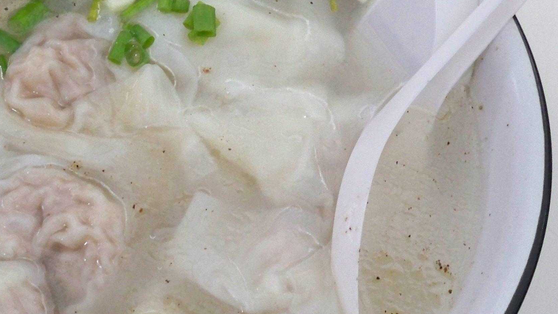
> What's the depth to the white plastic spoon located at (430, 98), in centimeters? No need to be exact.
About 32 cm.
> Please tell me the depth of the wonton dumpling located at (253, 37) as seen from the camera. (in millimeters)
About 341 mm.
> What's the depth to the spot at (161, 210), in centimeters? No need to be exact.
About 32 cm.
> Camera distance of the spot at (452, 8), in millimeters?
About 318 mm.
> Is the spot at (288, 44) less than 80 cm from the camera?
Yes.
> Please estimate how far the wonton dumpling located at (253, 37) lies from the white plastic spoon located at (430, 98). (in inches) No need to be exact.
About 2 in.
